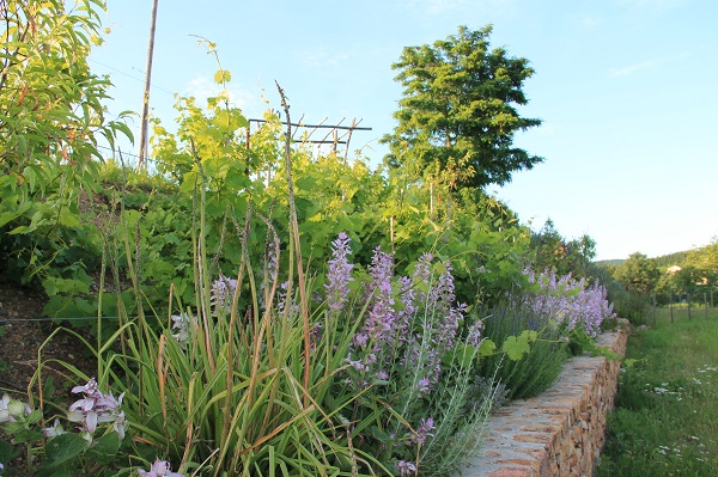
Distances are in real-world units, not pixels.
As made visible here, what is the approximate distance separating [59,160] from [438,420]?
1764mm

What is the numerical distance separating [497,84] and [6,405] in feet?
98.7

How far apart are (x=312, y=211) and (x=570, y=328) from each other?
2.74 meters

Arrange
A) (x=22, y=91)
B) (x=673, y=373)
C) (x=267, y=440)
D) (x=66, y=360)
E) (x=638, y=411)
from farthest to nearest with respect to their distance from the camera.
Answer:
(x=673, y=373) > (x=638, y=411) > (x=66, y=360) > (x=22, y=91) > (x=267, y=440)

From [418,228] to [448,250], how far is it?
0.24m

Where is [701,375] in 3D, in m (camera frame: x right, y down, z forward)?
(4.26, 1.71, 7.20)

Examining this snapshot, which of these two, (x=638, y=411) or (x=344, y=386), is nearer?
(x=344, y=386)

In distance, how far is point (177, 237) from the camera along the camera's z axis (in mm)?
3141

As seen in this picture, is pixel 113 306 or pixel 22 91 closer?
pixel 22 91

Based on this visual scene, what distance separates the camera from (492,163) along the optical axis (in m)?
29.0

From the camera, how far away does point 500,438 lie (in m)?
2.62

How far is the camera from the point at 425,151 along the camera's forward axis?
27.2 metres

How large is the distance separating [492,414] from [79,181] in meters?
2.33

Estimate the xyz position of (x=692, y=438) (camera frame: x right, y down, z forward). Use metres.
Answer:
(2.73, 1.64, 4.75)

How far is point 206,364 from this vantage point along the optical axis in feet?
5.56

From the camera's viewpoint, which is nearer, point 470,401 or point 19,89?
point 19,89

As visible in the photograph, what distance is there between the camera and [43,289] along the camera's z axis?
2893mm

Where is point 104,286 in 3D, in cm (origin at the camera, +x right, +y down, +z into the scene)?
(-141, 26, 321)

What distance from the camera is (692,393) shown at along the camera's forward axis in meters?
6.22

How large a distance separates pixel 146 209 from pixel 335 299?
3.71 metres

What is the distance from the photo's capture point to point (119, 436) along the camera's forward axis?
1419 millimetres

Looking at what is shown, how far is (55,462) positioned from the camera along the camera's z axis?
134cm

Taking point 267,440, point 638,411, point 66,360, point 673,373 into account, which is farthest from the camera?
point 673,373
